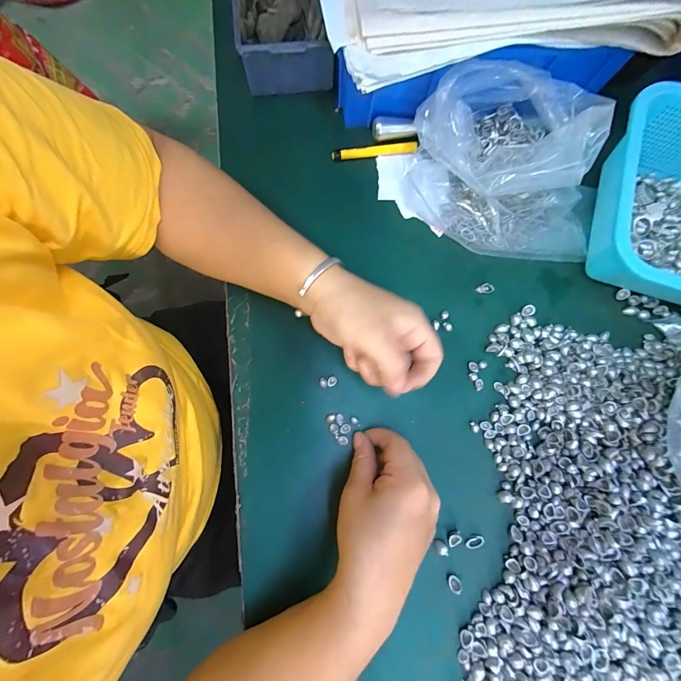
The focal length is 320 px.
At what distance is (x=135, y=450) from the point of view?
0.698 ft

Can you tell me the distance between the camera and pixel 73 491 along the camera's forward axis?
0.596 ft

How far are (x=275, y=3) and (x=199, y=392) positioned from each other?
38.5cm

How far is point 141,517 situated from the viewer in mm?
212

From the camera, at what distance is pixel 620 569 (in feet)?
0.847

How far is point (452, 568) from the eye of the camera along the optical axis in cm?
27.8

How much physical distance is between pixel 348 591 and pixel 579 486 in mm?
221

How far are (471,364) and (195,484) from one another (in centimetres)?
27.7

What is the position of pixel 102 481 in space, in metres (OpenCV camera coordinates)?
(-0.145, 0.086, 0.194)

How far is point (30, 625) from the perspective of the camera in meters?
0.154

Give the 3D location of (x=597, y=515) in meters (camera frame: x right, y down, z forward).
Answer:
(0.215, 0.147, 0.268)

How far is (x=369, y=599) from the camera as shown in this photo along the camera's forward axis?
0.653 ft

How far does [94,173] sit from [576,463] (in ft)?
1.386

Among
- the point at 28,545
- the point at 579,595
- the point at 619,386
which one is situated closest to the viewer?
the point at 28,545

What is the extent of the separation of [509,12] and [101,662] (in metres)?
0.498

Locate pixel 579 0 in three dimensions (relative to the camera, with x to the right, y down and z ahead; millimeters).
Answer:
(176, -250, 236)

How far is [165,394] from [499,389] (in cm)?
28.8

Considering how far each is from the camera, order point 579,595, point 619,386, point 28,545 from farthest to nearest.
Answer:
point 619,386
point 579,595
point 28,545

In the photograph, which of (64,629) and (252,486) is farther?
(252,486)

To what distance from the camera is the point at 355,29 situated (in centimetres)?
24.6

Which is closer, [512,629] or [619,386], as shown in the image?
[512,629]

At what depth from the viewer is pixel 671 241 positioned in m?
0.330

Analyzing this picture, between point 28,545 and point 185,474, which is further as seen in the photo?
point 185,474
